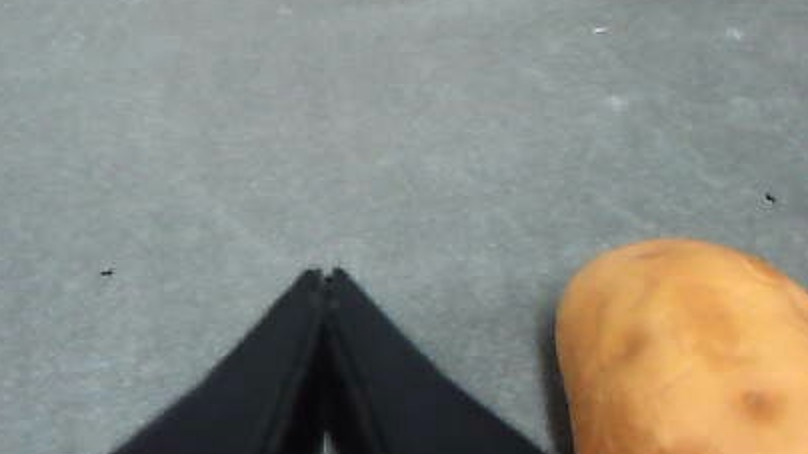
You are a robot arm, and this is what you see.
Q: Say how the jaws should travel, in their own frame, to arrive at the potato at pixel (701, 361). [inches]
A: 3.0 right; 1.6 down; 2.1 forward
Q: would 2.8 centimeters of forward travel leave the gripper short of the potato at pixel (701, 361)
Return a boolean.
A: True
